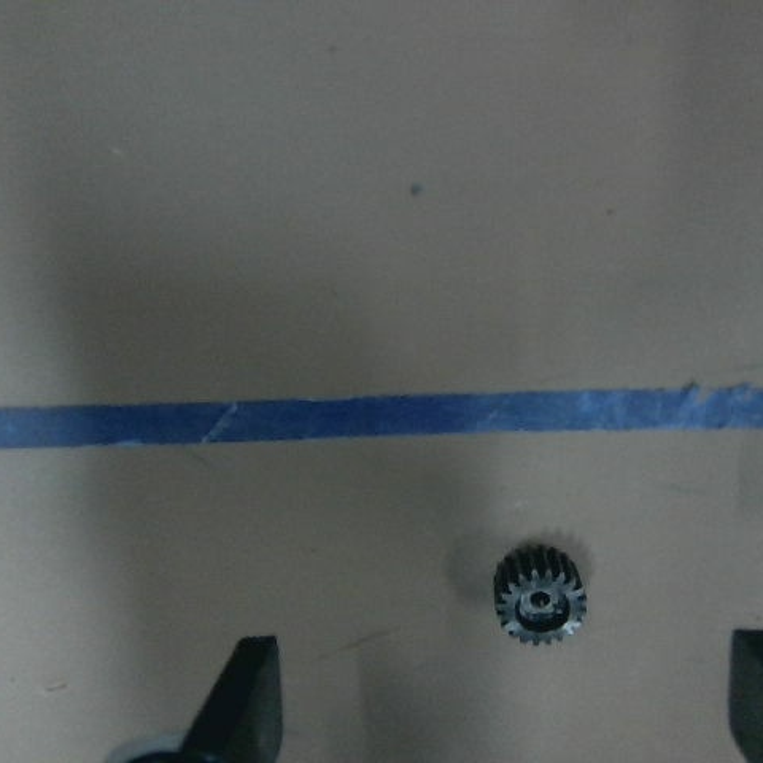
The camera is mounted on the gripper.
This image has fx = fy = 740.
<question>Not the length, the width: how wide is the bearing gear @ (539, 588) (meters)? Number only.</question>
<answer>0.022</answer>
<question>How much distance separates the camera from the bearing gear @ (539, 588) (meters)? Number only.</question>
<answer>0.179</answer>
